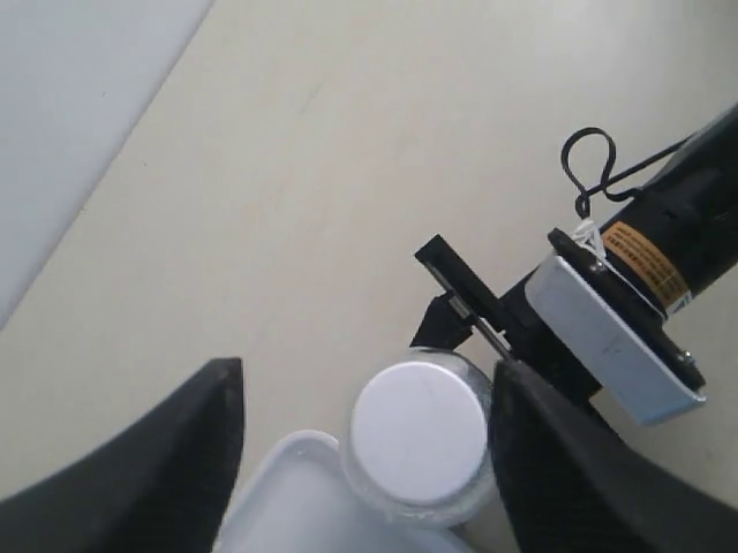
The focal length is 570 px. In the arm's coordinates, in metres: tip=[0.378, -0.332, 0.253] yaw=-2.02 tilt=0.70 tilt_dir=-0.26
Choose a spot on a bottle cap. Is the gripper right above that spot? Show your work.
Bottle cap: at (418, 430)
Going straight down, the gripper lands at: (398, 413)
Offset right in the image ≈ 0.006 m
Offset up in the image ≈ -0.005 m
Image right, in the arm's axes = (cos(yaw), sin(yaw)) = (cos(-2.02), sin(-2.02)) = (-0.434, -0.901)
Image up, in the arm's axes = (-sin(yaw), cos(yaw)) = (0.901, -0.434)
Move = offset right · image right + offset up · image up = 0.006 · (-0.434, -0.901) + (-0.005) · (0.901, -0.434) = (-0.007, -0.003) m
New position = tip + move = (0.378, -0.332) + (-0.007, -0.003) = (0.371, -0.335) m
Length of the move = √((-0.007)² + (-0.003)²) = 0.008 m
Lined up (within 0.02 m)? 0.008 < 0.02, so yes
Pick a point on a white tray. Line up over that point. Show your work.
White tray: at (290, 501)
Going straight down, the gripper lands at: (398, 413)
Offset right in the image ≈ -0.095 m
Offset up in the image ≈ -0.045 m
Image right, in the arm's axes = (cos(yaw), sin(yaw)) = (cos(-2.02), sin(-2.02)) = (-0.434, -0.901)
Image up, in the arm's axes = (-sin(yaw), cos(yaw)) = (0.901, -0.434)
Move = offset right · image right + offset up · image up = -0.095 · (-0.434, -0.901) + (-0.045) · (0.901, -0.434) = (0.001, 0.105) m
New position = tip + move = (0.378, -0.332) + (0.001, 0.105) = (0.379, -0.227) m
Length of the move = √(0.001² + 0.105²) = 0.105 m
Lined up to begin with (within 0.02 m)? 0.105 ≥ 0.02, so no
